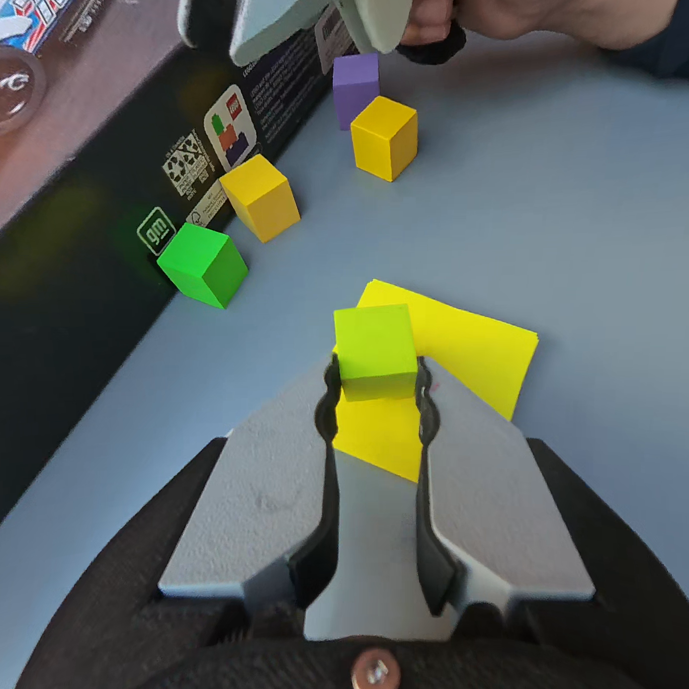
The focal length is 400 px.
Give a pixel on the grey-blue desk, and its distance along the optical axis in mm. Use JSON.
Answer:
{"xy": [625, 280], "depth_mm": 179}

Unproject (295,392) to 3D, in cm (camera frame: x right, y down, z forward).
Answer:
(-1.3, 1.4, 11.0)

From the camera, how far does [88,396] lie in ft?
0.616

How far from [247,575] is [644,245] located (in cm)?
21.9

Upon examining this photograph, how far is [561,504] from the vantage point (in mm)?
70

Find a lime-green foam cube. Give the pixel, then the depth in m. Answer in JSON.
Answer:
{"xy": [375, 353], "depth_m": 0.131}

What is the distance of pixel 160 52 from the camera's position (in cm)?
18.0

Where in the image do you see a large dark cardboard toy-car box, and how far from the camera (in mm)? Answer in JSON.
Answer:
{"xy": [32, 239], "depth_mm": 153}

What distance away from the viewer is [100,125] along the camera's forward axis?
164 mm

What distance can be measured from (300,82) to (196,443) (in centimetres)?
20.6

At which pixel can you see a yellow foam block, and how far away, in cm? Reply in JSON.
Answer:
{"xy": [259, 198], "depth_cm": 20.4}

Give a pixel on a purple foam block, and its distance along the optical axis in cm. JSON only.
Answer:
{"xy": [355, 83], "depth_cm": 23.5}

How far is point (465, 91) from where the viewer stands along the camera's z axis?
259mm

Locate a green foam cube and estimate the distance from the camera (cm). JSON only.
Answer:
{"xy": [203, 265], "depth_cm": 18.8}

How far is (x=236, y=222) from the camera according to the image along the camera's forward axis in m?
0.234

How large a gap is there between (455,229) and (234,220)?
0.118 metres

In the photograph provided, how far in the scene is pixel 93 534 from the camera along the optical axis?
16.0 cm

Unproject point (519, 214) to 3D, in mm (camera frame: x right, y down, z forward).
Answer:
(91, -65, 207)

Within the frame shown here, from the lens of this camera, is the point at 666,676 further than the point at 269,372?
No

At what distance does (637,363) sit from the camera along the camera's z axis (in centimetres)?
15.9

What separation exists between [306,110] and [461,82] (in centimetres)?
9.6
